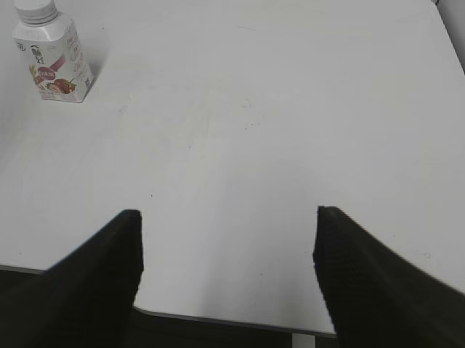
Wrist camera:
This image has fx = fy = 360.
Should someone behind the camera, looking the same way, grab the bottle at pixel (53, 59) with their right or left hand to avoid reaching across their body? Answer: left
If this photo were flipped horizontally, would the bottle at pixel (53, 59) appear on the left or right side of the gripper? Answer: right
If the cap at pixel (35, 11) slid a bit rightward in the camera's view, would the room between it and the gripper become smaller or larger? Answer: smaller
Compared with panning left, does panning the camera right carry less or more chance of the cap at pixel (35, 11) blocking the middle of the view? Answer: less
